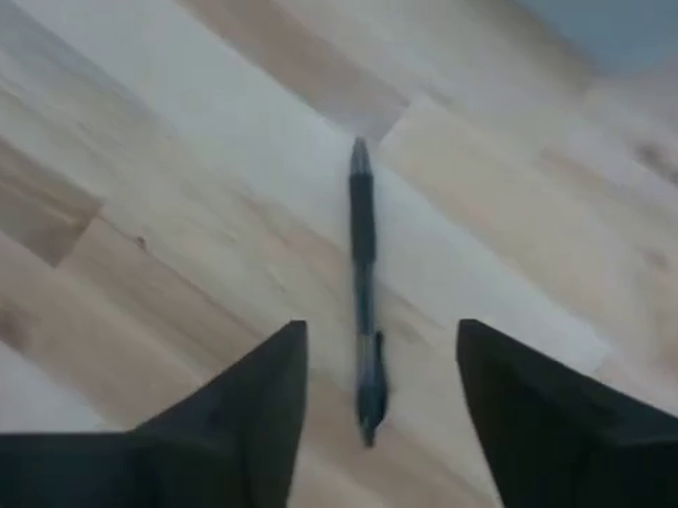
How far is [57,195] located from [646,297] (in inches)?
11.09

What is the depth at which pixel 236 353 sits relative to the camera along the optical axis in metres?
0.216

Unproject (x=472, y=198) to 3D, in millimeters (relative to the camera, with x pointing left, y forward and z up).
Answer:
(-62, 214, 26)

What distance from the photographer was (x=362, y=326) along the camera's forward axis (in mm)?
216

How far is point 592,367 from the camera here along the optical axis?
0.220 meters

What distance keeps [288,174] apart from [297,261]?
0.133 ft

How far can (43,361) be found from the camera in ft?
0.704

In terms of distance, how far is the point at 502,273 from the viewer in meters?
0.216

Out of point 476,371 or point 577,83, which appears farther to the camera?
point 577,83

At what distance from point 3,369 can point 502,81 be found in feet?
0.885

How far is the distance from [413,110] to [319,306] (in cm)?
10.1

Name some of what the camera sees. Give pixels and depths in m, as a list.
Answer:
- black pen (366, 304): 0.215 m

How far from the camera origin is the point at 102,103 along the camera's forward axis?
208 mm

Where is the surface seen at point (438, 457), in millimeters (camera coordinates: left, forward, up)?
(-48, 221, -99)

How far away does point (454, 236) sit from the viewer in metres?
0.215

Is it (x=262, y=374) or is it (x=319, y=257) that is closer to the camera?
(x=262, y=374)

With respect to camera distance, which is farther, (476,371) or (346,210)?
(346,210)

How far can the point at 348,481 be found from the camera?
0.221 metres
